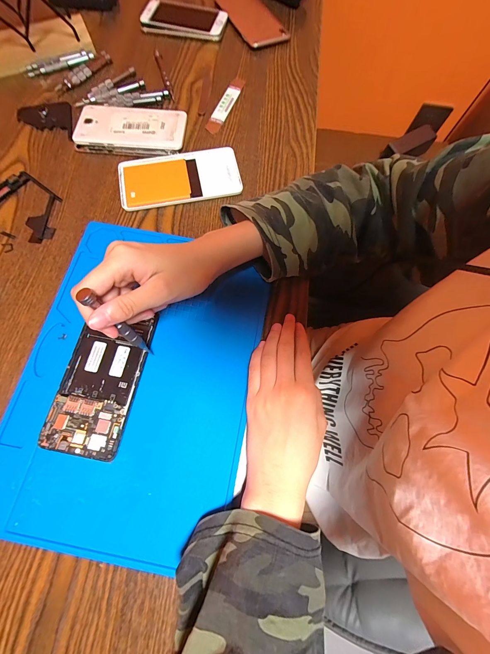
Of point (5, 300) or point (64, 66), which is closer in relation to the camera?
point (5, 300)

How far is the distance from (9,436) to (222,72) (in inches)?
22.23

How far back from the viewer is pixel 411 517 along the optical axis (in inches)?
9.30

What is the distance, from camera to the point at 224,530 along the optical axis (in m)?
0.225

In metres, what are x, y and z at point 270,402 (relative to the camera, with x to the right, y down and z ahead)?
(0.022, 0.067, 0.244)

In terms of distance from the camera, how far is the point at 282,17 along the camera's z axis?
19.55 inches

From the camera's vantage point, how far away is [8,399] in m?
0.271

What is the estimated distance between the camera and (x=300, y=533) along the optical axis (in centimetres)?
19.5

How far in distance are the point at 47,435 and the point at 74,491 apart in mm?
56

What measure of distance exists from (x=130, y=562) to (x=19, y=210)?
0.404m

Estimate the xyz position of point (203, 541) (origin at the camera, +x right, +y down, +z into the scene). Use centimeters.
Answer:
(-3.3, 17.2, 21.9)

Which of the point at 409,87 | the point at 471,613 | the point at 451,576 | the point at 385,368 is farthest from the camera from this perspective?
the point at 409,87

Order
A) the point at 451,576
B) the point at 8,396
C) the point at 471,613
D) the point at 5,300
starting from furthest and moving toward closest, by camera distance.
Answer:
1. the point at 5,300
2. the point at 8,396
3. the point at 451,576
4. the point at 471,613

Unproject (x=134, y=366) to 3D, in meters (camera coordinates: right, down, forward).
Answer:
(-0.112, 0.040, 0.277)

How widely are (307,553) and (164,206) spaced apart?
14.82 inches

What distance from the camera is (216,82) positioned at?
42.4 cm

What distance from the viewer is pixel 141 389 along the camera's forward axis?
10.71 inches

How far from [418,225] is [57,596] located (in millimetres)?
476

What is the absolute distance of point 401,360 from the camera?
1.102 feet

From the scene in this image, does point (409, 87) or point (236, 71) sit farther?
point (409, 87)

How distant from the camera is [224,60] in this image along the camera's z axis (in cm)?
43.9

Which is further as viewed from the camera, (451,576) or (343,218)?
(343,218)

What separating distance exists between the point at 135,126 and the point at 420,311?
42.9 cm
